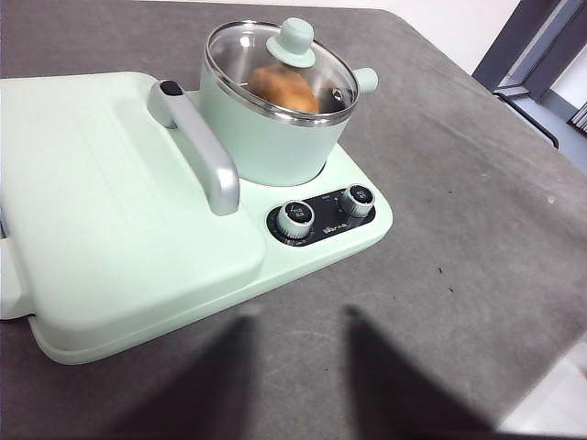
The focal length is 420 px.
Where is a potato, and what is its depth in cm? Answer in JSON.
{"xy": [283, 88], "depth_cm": 40.0}
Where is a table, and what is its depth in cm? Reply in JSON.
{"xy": [477, 239], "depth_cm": 57.2}
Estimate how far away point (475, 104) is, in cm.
85.3
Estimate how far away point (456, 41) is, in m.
1.313
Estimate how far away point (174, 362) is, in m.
0.340
